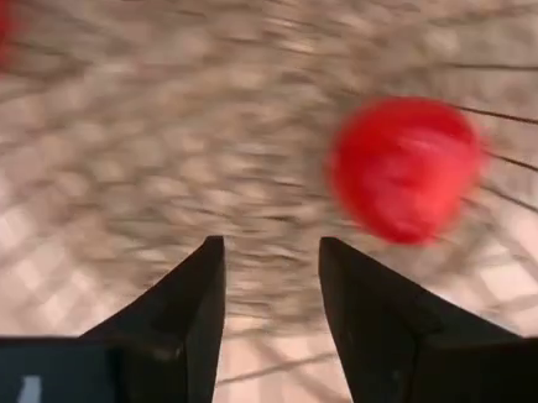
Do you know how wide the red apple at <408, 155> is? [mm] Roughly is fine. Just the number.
70
